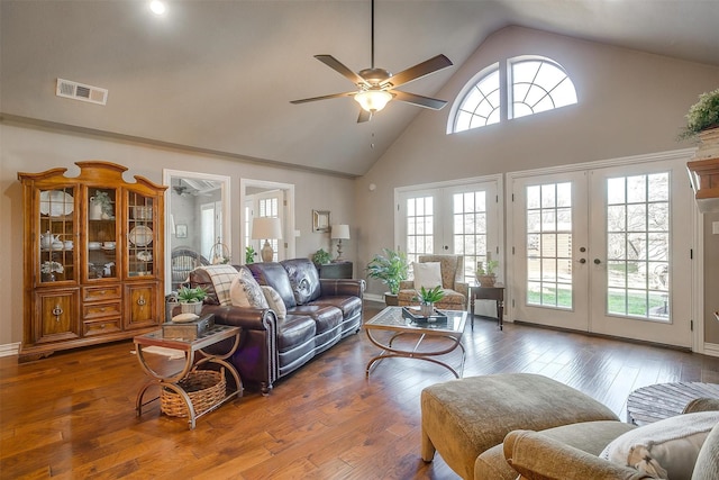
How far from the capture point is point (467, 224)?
17.6 ft

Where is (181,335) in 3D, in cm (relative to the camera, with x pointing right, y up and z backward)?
(-121, -65, -235)

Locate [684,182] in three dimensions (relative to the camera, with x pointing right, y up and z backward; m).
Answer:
(3.45, 0.61, -3.66)

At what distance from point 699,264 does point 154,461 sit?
16.5 ft

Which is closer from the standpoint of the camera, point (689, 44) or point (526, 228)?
point (689, 44)

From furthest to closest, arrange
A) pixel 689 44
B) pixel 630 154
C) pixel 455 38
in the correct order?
pixel 455 38 → pixel 630 154 → pixel 689 44

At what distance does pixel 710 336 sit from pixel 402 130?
189 inches

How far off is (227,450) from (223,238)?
11.6ft

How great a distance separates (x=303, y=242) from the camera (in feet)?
20.2

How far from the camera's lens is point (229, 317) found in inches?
108

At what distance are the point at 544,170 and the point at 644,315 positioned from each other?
2.05 metres

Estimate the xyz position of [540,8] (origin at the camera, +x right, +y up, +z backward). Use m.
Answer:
(2.06, 2.62, -3.92)

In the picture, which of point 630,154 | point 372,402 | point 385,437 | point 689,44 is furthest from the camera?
point 630,154

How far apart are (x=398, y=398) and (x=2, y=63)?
438 cm

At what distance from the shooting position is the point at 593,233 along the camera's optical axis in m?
4.23

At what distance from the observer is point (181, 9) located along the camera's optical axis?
10.3ft

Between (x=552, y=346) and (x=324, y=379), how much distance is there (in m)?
2.57

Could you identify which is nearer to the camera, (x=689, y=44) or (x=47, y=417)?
(x=47, y=417)

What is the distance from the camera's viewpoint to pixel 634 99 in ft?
12.9

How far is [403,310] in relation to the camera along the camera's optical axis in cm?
332

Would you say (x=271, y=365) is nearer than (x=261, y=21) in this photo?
Yes

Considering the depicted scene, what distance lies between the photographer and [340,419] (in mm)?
2295

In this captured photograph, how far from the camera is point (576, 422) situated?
4.78 feet
